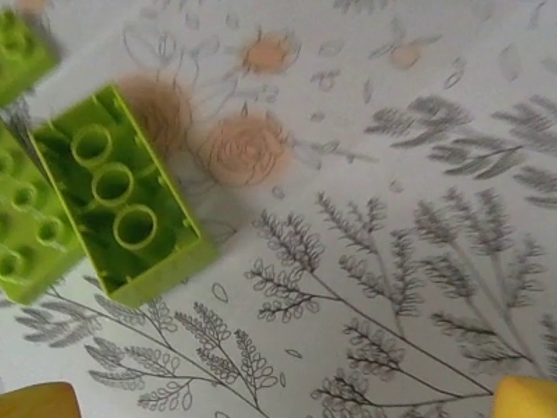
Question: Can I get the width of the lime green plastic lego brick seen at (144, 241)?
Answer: 3.1 centimeters

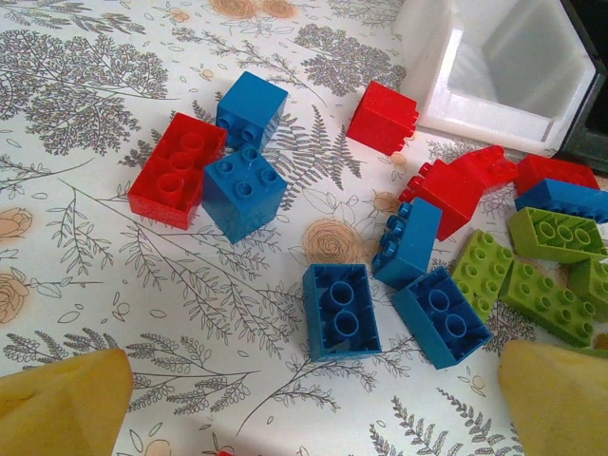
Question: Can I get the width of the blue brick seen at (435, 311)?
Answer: 4.7 centimeters

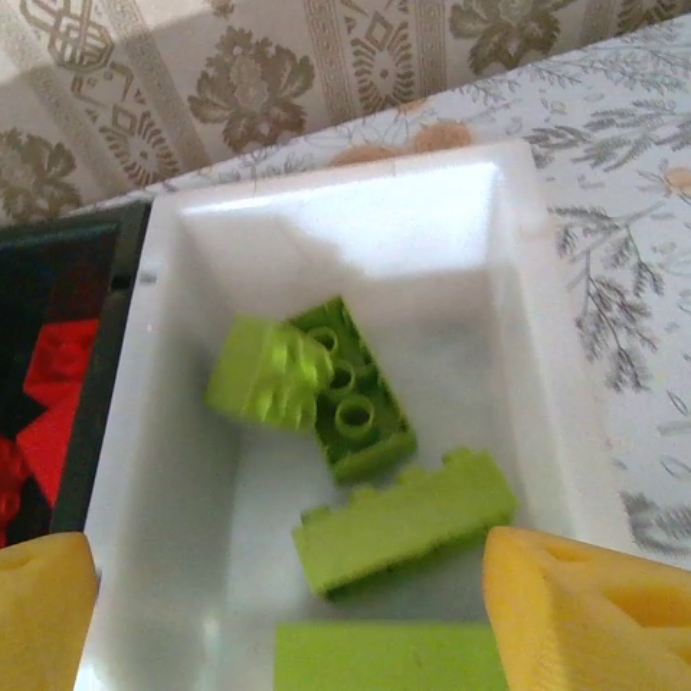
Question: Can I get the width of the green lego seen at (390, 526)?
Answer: 2.1 centimeters

